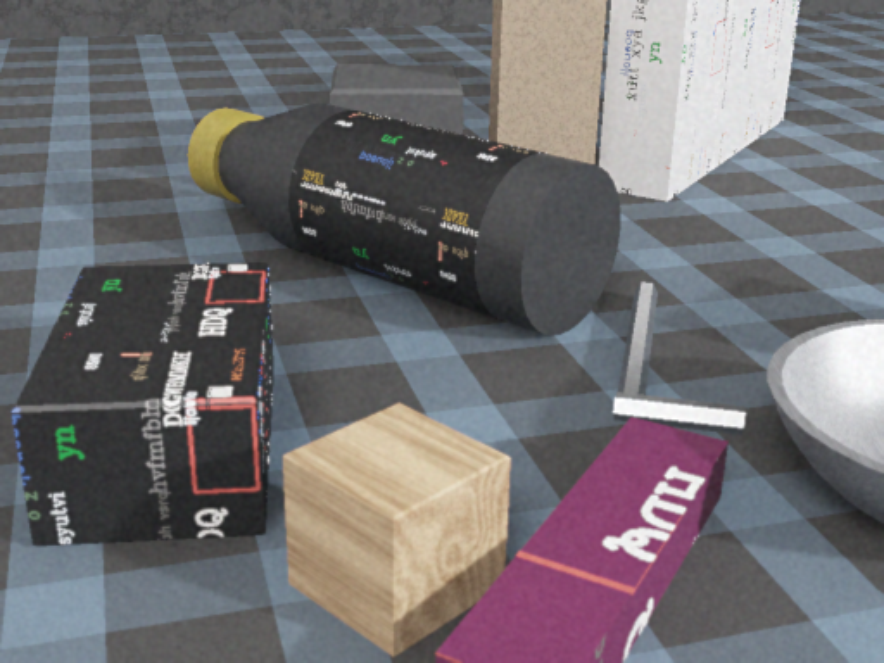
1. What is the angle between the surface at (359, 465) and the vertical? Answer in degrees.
90 degrees
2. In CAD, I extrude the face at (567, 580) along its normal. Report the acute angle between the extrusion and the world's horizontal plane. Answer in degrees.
90 degrees
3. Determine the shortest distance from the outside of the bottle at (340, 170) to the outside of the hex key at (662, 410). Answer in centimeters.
0.9 centimetres
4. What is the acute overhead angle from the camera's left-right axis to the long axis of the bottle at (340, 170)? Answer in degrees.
40 degrees
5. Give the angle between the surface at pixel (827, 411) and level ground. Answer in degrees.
48 degrees
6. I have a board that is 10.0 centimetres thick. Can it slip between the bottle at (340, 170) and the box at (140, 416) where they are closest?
no
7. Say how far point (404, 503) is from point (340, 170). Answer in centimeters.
16.0 centimetres
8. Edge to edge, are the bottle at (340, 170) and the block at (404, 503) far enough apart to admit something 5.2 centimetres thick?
yes
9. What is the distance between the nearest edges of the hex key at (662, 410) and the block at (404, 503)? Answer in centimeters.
6.5 centimetres
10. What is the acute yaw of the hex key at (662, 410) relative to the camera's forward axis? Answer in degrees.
12 degrees
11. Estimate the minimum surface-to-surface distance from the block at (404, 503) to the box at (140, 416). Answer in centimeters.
1.5 centimetres
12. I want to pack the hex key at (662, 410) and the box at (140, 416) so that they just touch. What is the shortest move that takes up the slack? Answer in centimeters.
7.9 centimetres
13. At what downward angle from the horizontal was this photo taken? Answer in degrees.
24 degrees
